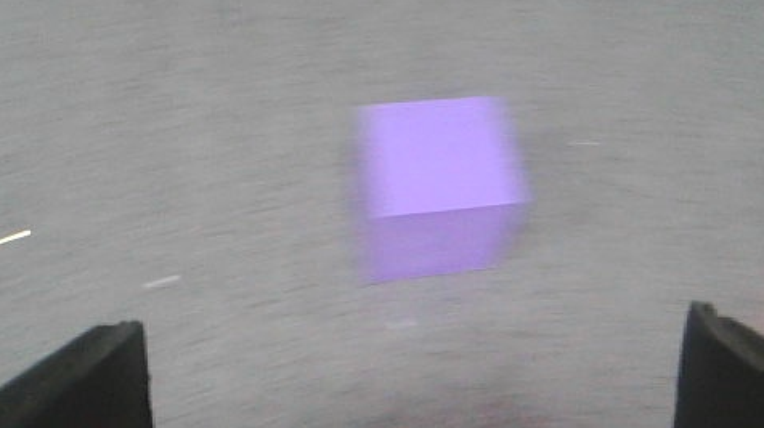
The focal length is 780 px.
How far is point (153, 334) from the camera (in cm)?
34.6
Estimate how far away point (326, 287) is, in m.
0.367
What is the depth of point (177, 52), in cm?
43.8
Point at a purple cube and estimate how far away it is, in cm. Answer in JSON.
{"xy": [443, 188], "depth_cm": 33.3}
